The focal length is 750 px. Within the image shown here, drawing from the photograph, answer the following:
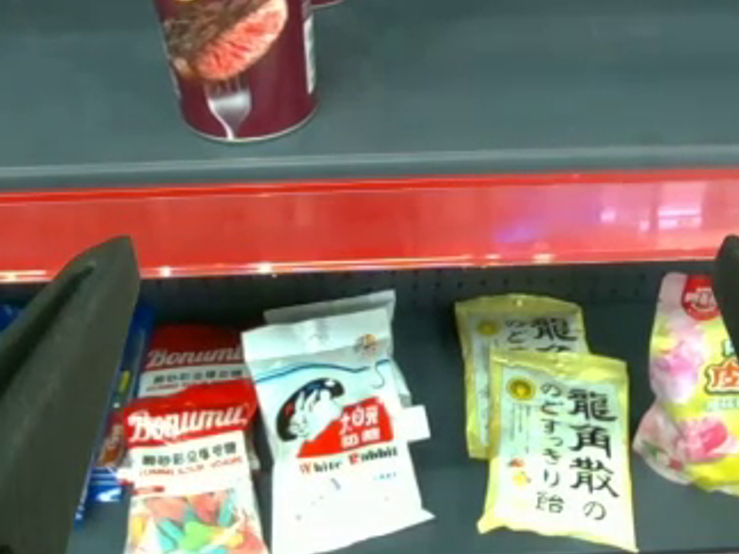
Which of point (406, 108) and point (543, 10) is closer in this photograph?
point (406, 108)

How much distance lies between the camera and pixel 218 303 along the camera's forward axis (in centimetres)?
81.2

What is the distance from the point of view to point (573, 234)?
33.5 centimetres

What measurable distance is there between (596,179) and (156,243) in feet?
0.633

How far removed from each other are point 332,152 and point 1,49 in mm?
220

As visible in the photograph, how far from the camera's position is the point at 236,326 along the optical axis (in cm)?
80.3

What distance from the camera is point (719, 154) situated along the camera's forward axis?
33.3 centimetres

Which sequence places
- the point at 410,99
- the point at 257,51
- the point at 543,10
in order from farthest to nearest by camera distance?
1. the point at 543,10
2. the point at 410,99
3. the point at 257,51

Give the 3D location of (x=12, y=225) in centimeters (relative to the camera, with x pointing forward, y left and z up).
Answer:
(32.5, 15.5, 2.2)

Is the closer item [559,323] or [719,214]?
[719,214]

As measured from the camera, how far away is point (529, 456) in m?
0.672

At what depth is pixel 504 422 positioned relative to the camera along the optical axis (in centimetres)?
69.6

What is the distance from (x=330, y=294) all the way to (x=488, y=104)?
0.471 m

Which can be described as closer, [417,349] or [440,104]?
[440,104]

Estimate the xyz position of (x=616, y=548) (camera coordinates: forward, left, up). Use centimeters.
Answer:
(63.4, -20.9, -23.0)

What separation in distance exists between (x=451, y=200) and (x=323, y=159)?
5.9 cm

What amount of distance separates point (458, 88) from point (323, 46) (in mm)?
81

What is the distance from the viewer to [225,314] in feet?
2.678

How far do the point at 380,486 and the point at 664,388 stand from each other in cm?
25.7

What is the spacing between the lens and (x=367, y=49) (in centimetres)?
40.4

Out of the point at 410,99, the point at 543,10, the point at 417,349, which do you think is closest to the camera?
the point at 410,99

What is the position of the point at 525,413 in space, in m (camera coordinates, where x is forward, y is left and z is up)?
(0.702, -0.145, -0.128)

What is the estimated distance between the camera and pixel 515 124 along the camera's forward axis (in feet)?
1.142
